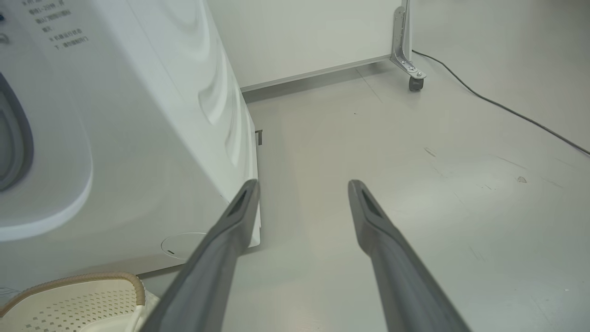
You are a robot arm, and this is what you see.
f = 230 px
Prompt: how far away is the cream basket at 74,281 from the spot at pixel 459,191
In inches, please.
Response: 29.7 inches

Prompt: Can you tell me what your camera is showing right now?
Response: I see a white washing machine on the left with part of a cream basket in front of it, a pale floor with a black cable, a white panel on a wheeled stand at the back, and two grey gripper fingers in the foreground.

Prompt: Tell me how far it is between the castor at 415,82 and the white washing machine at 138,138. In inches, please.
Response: 31.9 inches

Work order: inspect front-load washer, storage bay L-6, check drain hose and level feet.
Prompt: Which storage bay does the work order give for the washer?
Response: Bay L-6

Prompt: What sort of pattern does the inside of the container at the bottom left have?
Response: Rows of small holes

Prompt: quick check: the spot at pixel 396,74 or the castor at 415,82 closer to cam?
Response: The castor at 415,82

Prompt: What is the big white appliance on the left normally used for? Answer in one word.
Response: Washing

